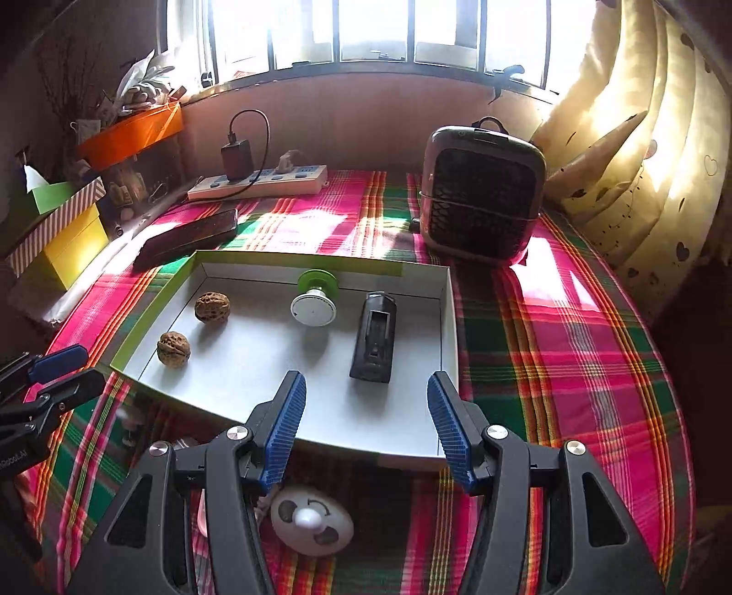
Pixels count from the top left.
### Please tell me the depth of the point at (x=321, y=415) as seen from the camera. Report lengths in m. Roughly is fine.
0.17m.

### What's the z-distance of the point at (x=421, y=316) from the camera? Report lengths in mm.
222mm.

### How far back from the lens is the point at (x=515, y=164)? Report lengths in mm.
192mm.

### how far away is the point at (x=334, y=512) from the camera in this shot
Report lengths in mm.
110mm.

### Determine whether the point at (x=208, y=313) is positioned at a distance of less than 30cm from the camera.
Yes.

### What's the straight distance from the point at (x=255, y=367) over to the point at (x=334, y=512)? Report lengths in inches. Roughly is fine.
5in.

